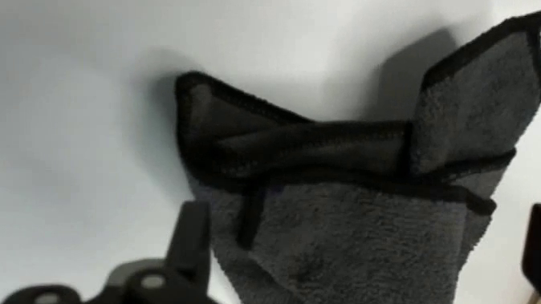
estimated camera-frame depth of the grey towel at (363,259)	215 mm
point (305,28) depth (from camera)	246 mm
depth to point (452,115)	222 mm
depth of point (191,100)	221 mm
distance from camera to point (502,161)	238 mm
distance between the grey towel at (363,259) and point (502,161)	73 mm
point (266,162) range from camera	215 mm
